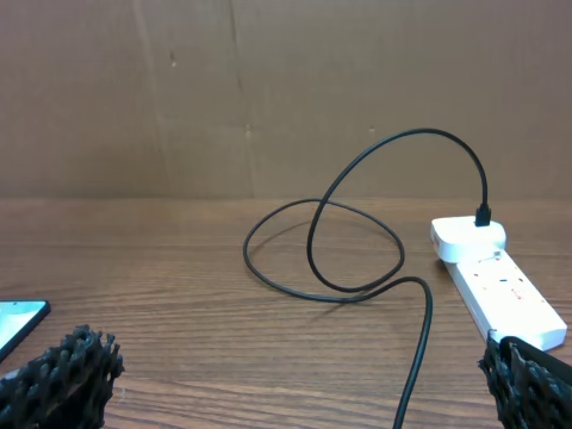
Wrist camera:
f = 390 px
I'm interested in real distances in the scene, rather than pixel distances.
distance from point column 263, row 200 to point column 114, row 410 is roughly 387 mm
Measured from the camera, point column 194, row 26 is 551 mm away.
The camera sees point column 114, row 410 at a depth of 300 mm.
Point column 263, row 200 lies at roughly 634 mm from the camera.
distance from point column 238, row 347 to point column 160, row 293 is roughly 130 mm
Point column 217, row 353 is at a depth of 344 mm.
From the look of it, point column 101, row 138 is 659 mm from the camera.
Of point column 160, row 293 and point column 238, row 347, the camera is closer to point column 238, row 347.
